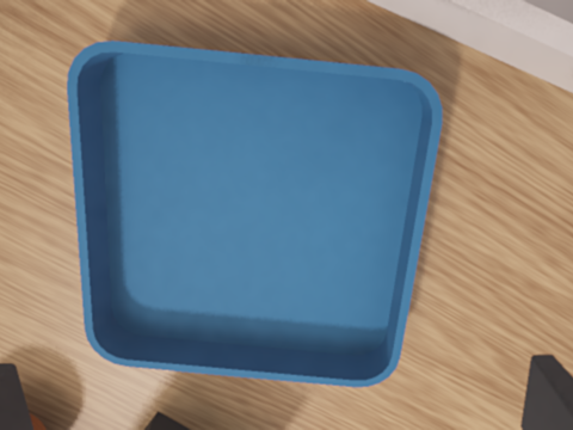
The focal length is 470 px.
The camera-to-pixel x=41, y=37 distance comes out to 17.0 cm.
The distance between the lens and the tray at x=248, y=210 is 18.2 cm.
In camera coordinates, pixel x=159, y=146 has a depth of 17.6 cm.
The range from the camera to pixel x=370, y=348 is 19.7 cm.
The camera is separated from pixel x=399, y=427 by 21.3 cm.
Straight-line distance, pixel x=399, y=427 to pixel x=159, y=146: 16.3 cm.
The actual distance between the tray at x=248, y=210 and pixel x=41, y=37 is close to 9.5 cm.
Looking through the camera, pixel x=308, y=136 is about 17.1 cm away.
